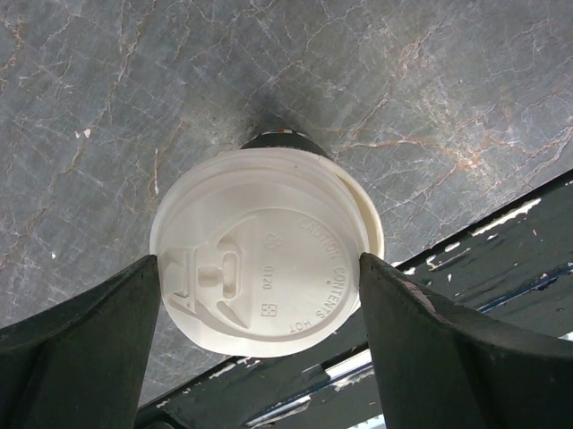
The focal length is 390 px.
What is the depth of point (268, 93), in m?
0.24
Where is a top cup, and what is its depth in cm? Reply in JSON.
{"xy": [267, 225], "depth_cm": 14.2}
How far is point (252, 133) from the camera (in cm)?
25.3
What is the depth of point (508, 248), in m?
0.27
